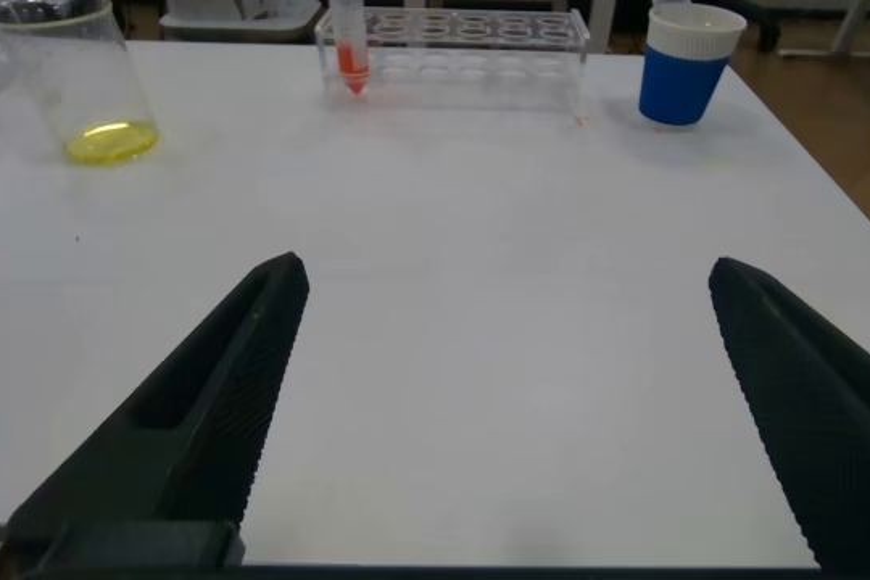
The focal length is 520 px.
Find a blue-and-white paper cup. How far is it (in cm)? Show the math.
Pixel: (701, 39)
Endpoints: (646, 60), (722, 69)
Apparent span = √((722 - 646)² + (69 - 60)²) = 77 px
Physical span ≈ 6.4 cm
Depth = focal length · physical span / apparent span = 520 · 6.4 / 77 = 43.2 cm
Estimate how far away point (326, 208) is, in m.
0.386
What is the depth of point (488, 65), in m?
0.479
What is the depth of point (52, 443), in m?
0.245
